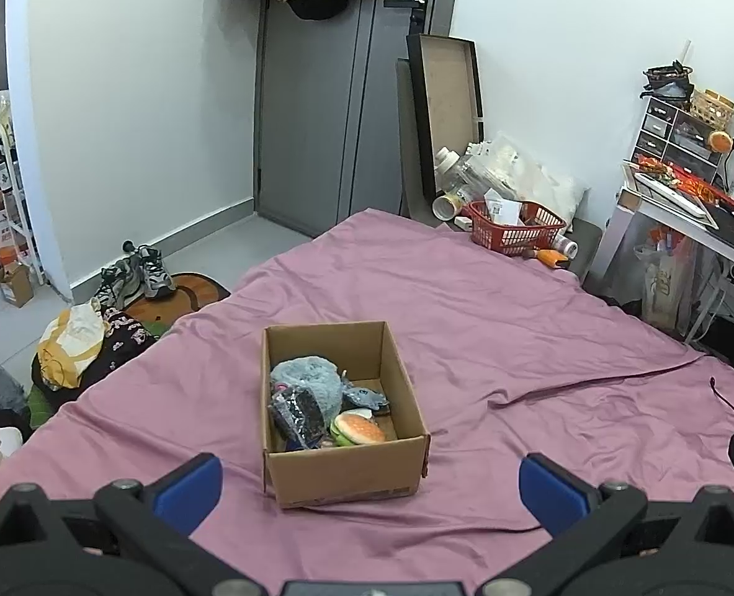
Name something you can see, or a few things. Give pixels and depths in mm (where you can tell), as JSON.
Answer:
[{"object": "hamburger toy", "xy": [358, 428], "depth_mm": 459}, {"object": "fluffy blue-grey plush", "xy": [307, 378]}, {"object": "dark sparkly pouch", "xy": [298, 415], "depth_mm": 418}, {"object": "red basket", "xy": [515, 229], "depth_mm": 908}, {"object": "open cardboard box", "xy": [344, 477], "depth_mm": 412}, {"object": "purple bedsheet", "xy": [502, 343], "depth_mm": 683}]

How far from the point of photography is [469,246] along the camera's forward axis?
924 millimetres

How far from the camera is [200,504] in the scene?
0.111m

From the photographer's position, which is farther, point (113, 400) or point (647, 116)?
point (647, 116)

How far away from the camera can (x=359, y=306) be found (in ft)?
2.415

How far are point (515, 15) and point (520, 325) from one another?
0.938m

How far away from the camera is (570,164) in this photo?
119.8cm

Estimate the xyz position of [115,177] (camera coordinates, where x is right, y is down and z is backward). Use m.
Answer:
(-0.830, -0.418, -1.335)

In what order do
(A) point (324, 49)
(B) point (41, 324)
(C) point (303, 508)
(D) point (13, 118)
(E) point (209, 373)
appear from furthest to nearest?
(A) point (324, 49)
(B) point (41, 324)
(D) point (13, 118)
(E) point (209, 373)
(C) point (303, 508)

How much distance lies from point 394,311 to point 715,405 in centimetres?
58.6

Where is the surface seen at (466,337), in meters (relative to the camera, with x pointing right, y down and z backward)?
(0.152, 0.059, -0.690)

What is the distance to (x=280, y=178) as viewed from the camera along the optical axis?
185.9cm

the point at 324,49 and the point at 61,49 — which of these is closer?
the point at 61,49

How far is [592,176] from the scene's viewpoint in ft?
3.845

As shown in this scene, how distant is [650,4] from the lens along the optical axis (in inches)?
32.74

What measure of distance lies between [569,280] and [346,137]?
1008mm

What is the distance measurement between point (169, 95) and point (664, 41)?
1.510m

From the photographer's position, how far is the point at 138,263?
1419 millimetres
